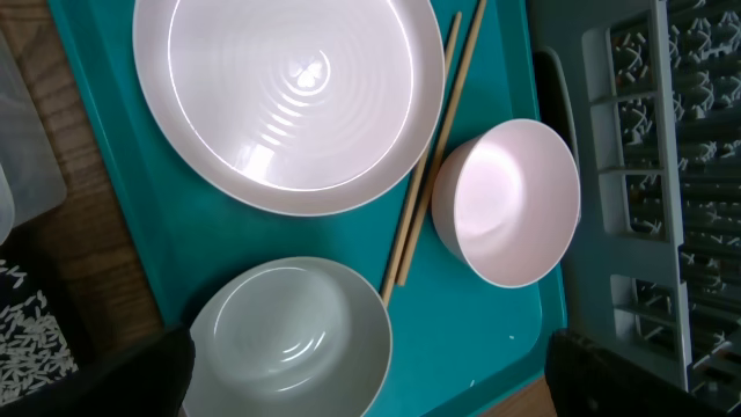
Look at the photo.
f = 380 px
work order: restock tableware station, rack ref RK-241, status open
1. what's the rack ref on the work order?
RK-241
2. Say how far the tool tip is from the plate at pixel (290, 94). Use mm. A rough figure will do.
188 millimeters
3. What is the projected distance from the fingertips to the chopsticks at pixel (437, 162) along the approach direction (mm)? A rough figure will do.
203 millimeters
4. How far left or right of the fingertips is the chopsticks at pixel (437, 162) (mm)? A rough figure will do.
49 millimeters to the right
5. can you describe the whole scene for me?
a teal tray on a wooden surface holds a pale pink plate or shallow dish, a greyish bowl, a pink bowl and a pair of wooden chopsticks. to the right is a grey rack or crate with slots and a dark, bumpy inside, and on the left there's some clear plastic and a dark area with small white grains that look like rice. dark gripper fingers poke in at the bottom.
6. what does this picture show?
it's a view from above of a teal tray with a few pale dishes and wooden chopsticks on it, next to a grey slotted rack.
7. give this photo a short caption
dishes and chopsticks on a teal tray
